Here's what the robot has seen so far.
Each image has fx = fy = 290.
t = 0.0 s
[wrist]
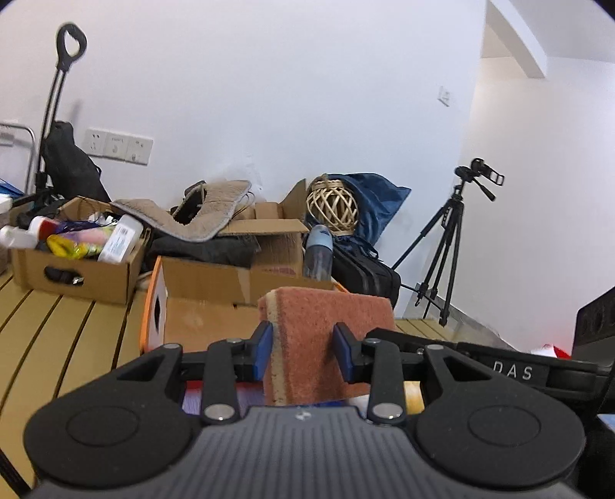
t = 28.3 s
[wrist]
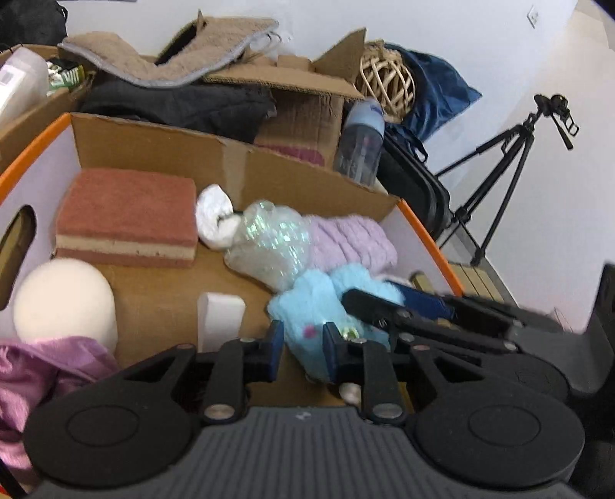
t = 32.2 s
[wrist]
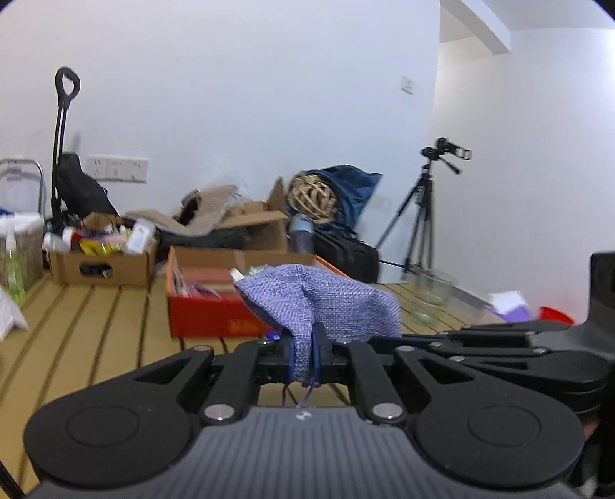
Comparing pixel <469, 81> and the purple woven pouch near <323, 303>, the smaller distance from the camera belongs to the purple woven pouch near <323, 303>.
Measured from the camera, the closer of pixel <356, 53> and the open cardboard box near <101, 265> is the open cardboard box near <101, 265>.
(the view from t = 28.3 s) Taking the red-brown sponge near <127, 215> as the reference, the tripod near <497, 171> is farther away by 23.4 in.
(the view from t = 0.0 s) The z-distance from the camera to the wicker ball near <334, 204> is 37.5 in.
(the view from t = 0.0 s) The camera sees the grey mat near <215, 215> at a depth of 23.7 in.
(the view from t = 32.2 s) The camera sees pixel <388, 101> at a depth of 50.1 in.
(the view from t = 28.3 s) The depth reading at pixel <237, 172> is 8.9 in.
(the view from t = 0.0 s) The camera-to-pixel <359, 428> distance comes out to 2.1 in.
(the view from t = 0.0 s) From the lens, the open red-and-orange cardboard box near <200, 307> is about 17.2 in away.
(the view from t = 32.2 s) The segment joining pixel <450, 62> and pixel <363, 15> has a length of 74.7 in.
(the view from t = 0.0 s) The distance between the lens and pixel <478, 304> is 80.2 in.
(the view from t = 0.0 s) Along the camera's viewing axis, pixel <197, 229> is 21.2 in out.
